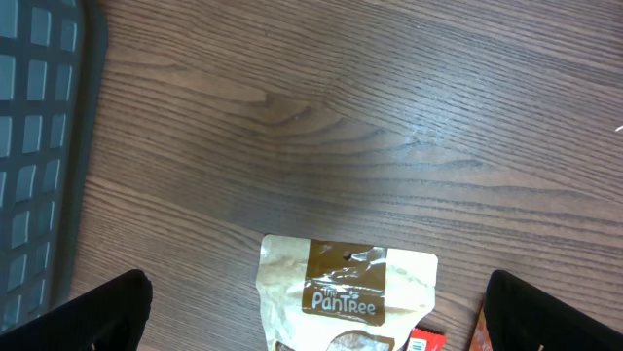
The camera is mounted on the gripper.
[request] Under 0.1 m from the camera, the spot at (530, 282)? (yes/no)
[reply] no
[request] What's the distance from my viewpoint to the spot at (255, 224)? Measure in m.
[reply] 0.290
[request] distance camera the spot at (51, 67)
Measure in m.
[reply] 0.215
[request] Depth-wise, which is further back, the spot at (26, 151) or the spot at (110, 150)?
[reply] spot at (110, 150)
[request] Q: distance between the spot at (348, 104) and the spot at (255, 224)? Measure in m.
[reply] 0.135
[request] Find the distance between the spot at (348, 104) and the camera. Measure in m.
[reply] 0.263
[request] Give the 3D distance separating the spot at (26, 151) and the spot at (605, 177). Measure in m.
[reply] 0.435
